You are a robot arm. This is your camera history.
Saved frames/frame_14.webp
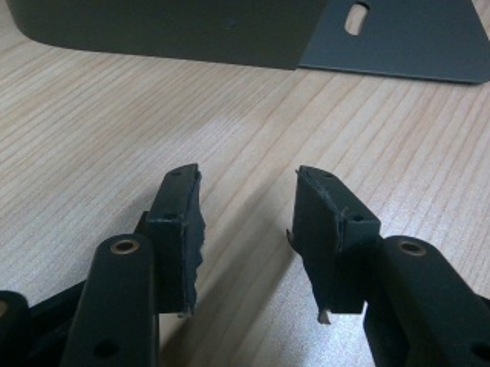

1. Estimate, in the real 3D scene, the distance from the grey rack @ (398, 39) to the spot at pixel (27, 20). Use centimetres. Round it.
16 cm
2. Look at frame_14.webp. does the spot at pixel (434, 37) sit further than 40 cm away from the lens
no
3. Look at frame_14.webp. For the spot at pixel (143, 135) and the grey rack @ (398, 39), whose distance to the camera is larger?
the grey rack @ (398, 39)
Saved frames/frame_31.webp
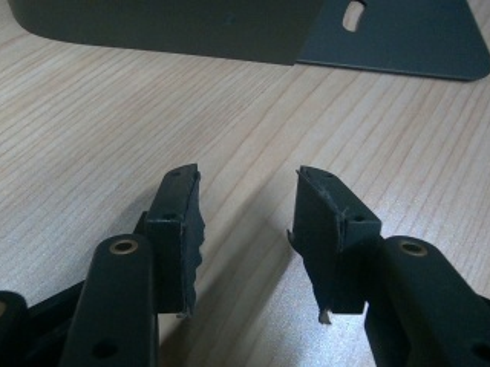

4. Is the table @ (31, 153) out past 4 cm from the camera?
yes
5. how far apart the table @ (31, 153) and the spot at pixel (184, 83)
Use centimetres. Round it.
6 cm
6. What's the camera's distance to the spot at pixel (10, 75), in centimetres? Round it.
12 cm
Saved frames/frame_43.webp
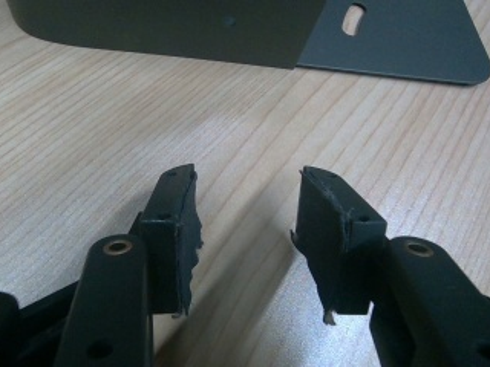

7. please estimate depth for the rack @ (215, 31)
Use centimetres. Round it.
13 cm
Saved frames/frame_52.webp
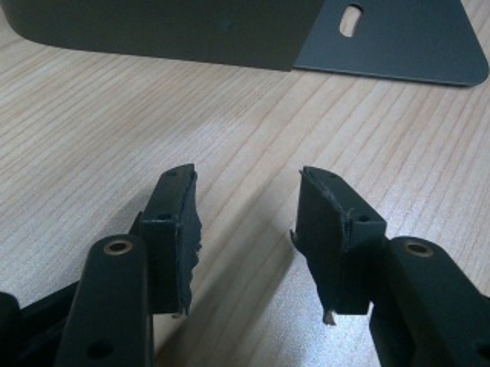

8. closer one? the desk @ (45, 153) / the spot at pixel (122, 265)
the spot at pixel (122, 265)
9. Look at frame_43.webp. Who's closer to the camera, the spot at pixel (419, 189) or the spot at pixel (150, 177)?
the spot at pixel (150, 177)
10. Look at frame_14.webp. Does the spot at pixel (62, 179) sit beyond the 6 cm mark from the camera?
yes
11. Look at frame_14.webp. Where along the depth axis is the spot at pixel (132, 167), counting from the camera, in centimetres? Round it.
11 cm
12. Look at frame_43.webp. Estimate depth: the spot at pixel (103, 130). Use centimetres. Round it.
12 cm
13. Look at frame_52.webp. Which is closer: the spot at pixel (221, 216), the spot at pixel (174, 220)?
the spot at pixel (174, 220)
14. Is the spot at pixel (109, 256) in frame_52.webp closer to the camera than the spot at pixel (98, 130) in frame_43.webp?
yes
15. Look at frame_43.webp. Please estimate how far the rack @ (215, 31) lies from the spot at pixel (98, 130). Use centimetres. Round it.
6 cm
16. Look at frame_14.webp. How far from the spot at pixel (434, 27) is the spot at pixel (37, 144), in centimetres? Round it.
19 cm
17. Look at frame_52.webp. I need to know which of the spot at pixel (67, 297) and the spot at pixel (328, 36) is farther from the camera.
the spot at pixel (328, 36)
